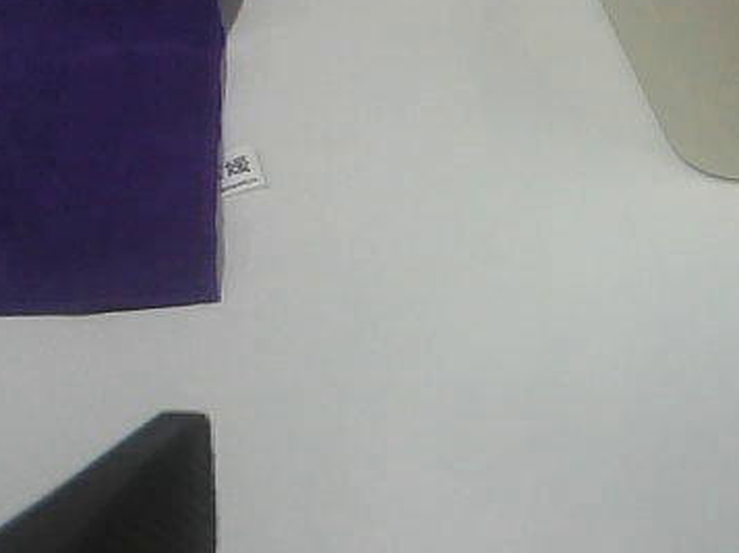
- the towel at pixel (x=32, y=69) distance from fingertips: 17 inches
